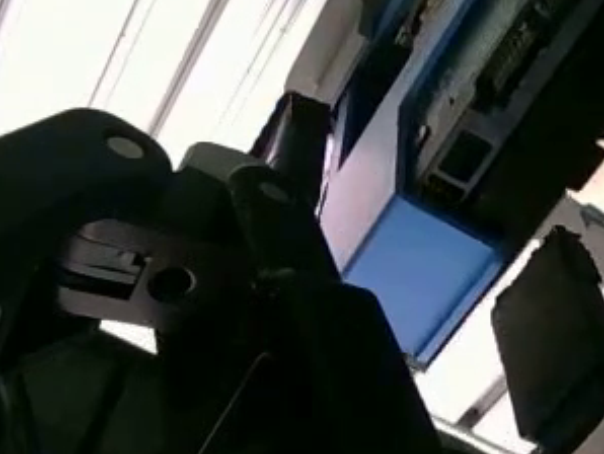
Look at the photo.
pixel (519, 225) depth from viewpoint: 0.130 m.
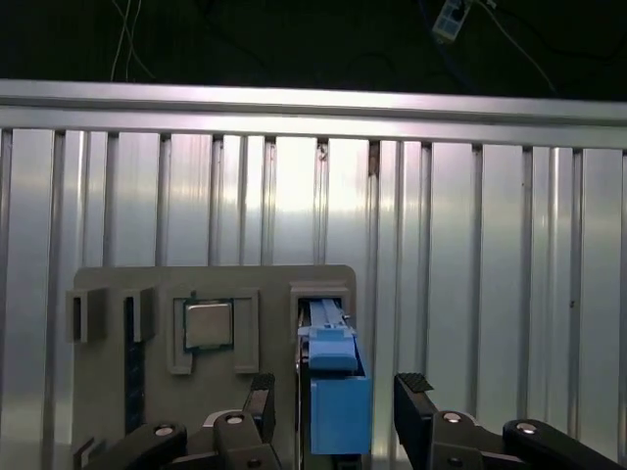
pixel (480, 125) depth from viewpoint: 0.300 m.
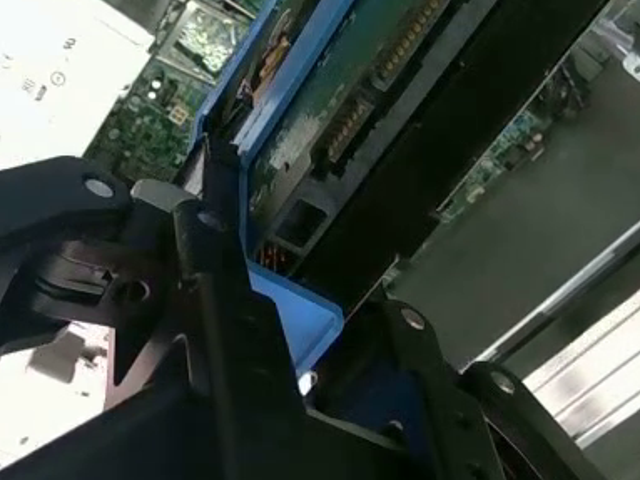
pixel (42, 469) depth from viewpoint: 0.063 m.
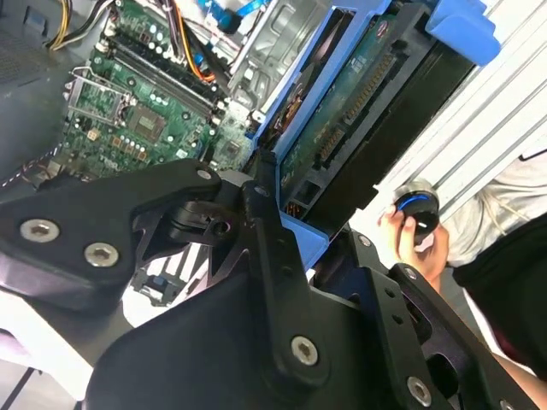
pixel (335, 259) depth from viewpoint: 0.126 m.
